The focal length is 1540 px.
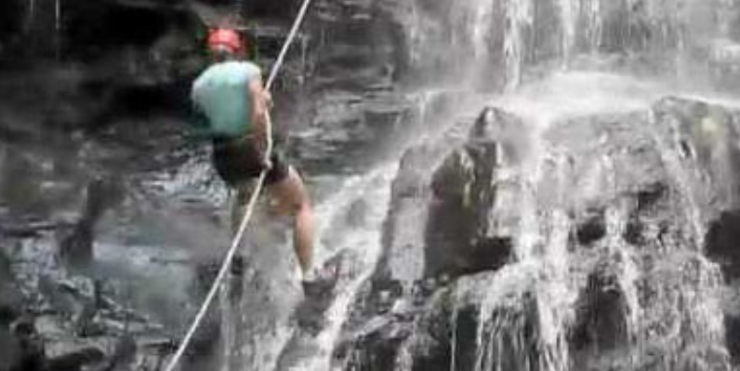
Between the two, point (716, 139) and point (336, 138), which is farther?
point (336, 138)

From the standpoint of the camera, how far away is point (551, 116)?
466 inches

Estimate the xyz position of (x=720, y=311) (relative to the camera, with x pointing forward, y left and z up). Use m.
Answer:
(9.86, -2.25, -0.81)

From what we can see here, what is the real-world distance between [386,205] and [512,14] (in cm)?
340

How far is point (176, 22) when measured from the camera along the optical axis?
1390cm

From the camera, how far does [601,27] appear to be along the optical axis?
46.6 ft

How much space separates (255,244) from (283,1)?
376cm

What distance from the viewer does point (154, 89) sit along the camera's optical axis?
1393 centimetres

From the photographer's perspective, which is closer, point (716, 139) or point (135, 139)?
point (716, 139)

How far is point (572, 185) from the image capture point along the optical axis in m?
10.6

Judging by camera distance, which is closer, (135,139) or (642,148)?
(642,148)

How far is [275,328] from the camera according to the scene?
10.7m

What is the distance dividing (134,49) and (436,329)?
5.47 m

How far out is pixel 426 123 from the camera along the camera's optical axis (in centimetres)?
1316

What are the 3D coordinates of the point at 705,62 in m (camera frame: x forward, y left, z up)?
(13.64, -2.97, 1.09)

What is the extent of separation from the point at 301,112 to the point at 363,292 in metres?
3.53

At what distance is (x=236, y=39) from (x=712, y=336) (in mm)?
3545

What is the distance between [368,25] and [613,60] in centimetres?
226

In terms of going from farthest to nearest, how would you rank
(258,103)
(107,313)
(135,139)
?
(135,139), (107,313), (258,103)

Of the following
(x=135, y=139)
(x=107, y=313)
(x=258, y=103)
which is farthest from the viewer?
(x=135, y=139)

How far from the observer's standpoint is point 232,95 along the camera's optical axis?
9248mm

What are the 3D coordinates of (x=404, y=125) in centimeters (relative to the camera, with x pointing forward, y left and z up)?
(1316, -30, 51)

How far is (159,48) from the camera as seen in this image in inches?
553
